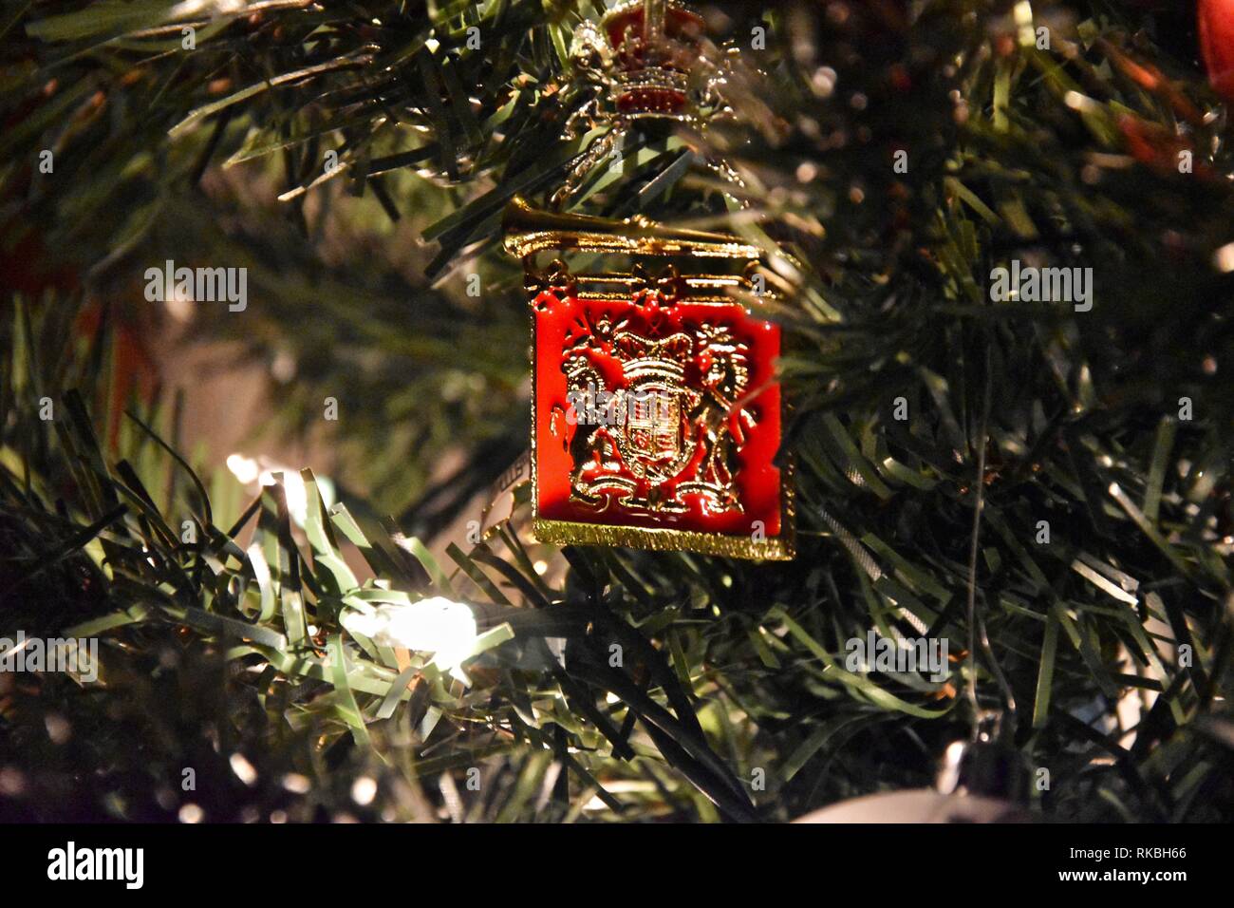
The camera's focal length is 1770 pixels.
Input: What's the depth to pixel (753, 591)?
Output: Around 336 mm
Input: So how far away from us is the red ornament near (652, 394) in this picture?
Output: Around 308 mm
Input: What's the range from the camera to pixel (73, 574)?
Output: Around 327 mm
